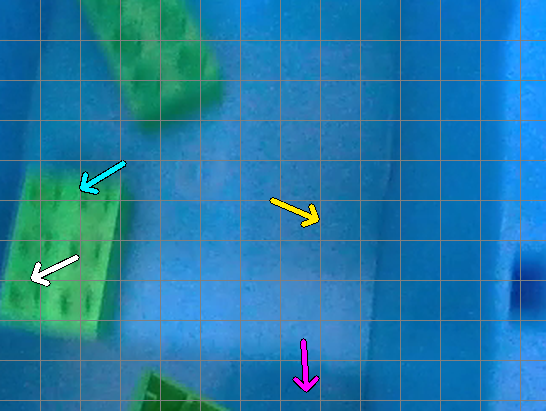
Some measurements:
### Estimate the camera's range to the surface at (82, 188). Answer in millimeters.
Along the camera's viewing axis, the surface at (82, 188) is 206 mm out.

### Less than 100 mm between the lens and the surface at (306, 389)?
No.

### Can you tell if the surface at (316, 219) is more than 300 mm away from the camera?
No.

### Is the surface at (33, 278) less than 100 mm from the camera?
No.

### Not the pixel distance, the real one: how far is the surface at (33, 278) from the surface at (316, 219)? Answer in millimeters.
Measured point to point, the surface at (33, 278) and the surface at (316, 219) are 94 mm apart.

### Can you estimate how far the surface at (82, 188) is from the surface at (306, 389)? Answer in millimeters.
The vector from the surface at (306, 389) to the surface at (82, 188) has a length of 96 mm.

